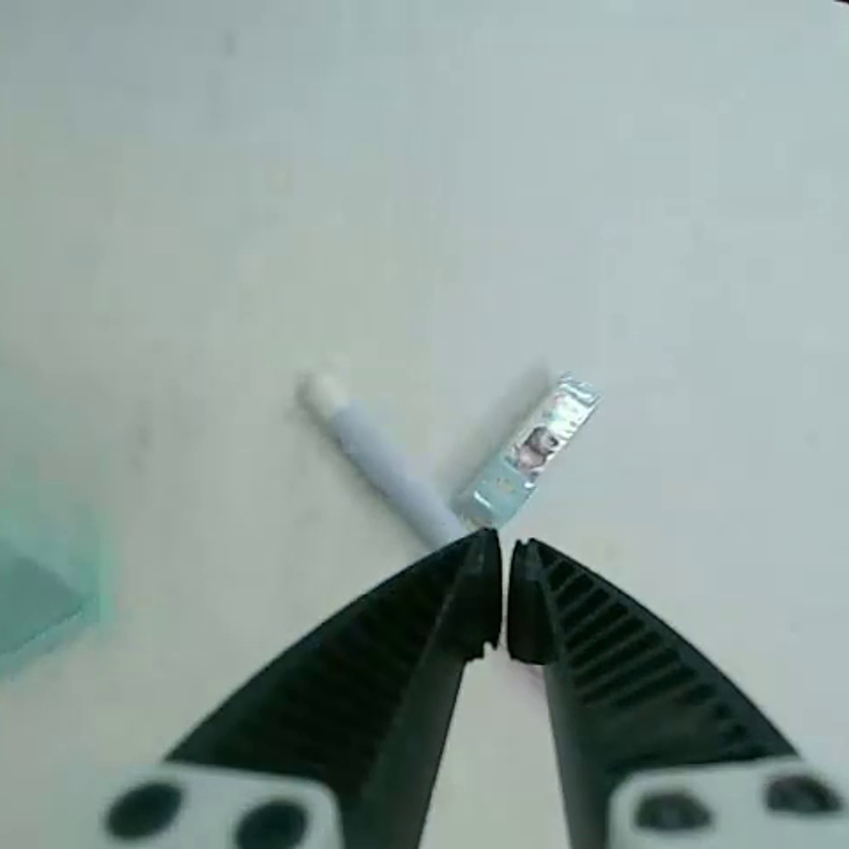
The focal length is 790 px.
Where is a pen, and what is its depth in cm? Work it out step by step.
Position in the image: (377, 466)
Edges: (361, 476), (395, 445)
Span in pixels = √((395 - 361)² + (476 - 445)²) = 46 px
Actual span ≈ 1.5 cm
Distance from the camera = focal length · actual span / span in pixels = 790 · 1.5 / 46 = 25.8 cm
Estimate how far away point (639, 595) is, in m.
0.281
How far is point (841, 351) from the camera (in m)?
0.350
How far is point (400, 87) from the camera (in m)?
0.310
